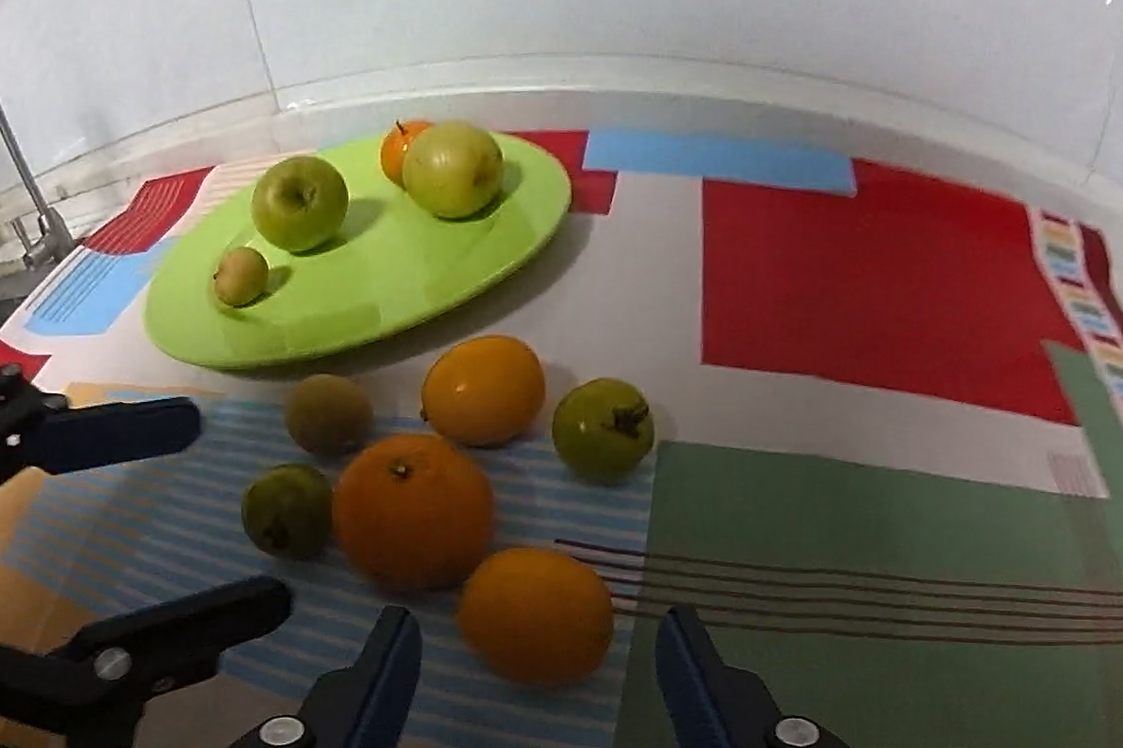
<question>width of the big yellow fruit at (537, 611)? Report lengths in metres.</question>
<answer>about 0.034 m</answer>
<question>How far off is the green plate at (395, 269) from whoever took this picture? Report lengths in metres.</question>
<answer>about 0.244 m</answer>
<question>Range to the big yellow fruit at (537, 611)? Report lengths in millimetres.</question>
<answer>about 120 mm</answer>
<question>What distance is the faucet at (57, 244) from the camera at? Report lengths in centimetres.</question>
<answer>about 35.2 cm</answer>
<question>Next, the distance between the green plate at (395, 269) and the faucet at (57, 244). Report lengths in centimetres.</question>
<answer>about 38.3 cm</answer>
